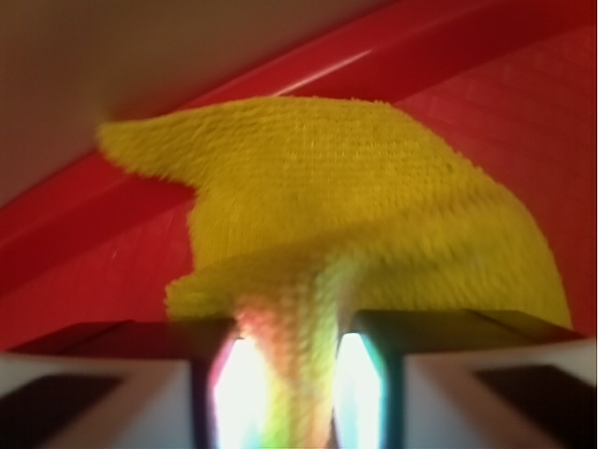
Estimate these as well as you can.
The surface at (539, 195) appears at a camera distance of 90 mm.
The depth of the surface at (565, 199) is 90 mm.
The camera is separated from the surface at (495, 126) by 93 mm.
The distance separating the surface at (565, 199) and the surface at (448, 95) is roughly 50 mm.
